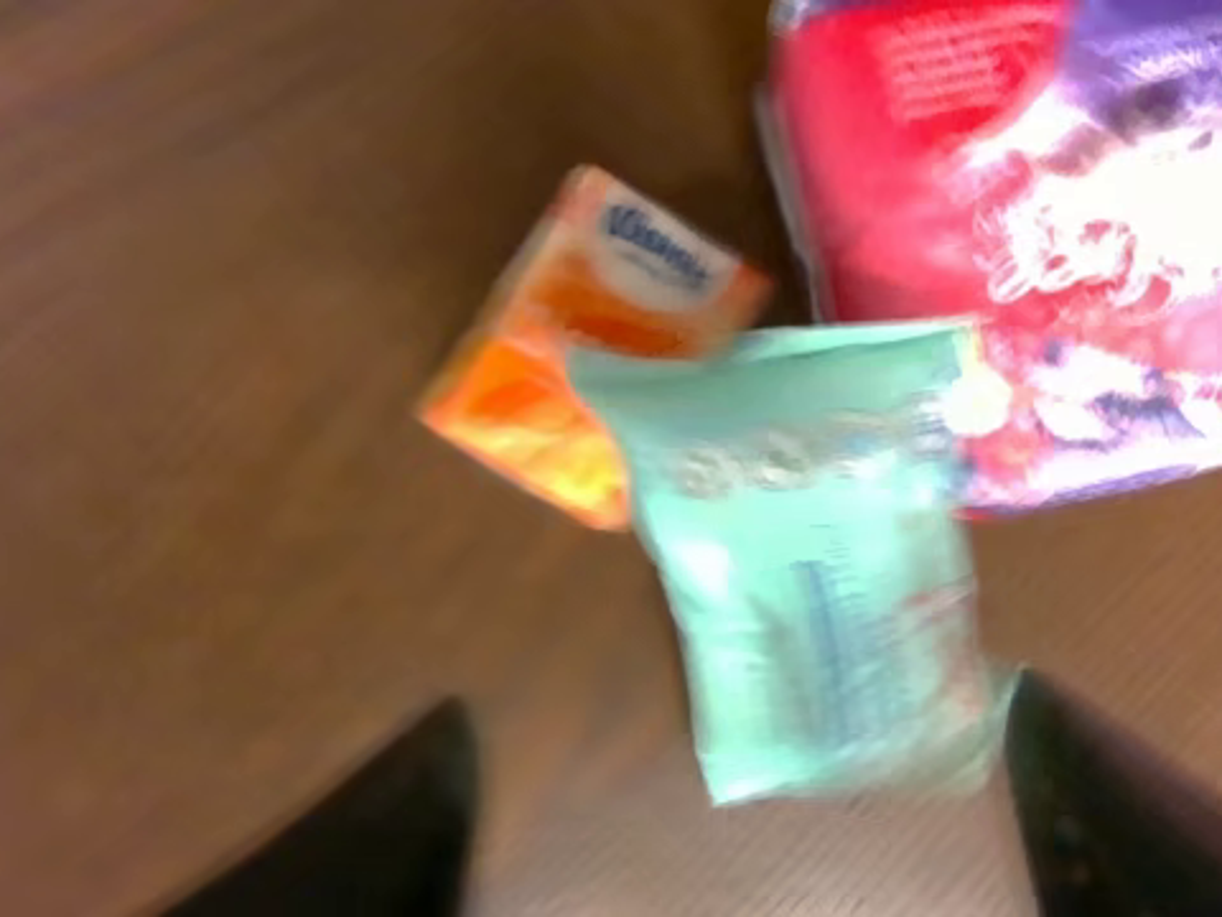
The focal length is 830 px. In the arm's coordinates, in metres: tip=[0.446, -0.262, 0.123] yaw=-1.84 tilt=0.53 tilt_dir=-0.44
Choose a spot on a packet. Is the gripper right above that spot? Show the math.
Packet: at (617, 284)
Spot straight below the gripper: (675, 629)
Offset right in the image ≈ -0.016 m
Offset up in the image ≈ 0.086 m
Image right, in the arm's axes = (cos(yaw), sin(yaw)) = (cos(-1.84), sin(-1.84)) = (-0.266, -0.964)
Image up, in the arm's axes = (-sin(yaw), cos(yaw)) = (0.964, -0.266)
Move = offset right × image right + offset up × image up = -0.016 × (-0.266, -0.964) + 0.086 × (0.964, -0.266) = (0.087, -0.007) m
New position = tip + move = (0.446, -0.262) + (0.087, -0.007) = (0.533, -0.269) m
Distance to move = √(0.087² + (-0.007)²) = 0.087 m
Lined up (within 0.02 m)? 0.087 ≥ 0.02, so no
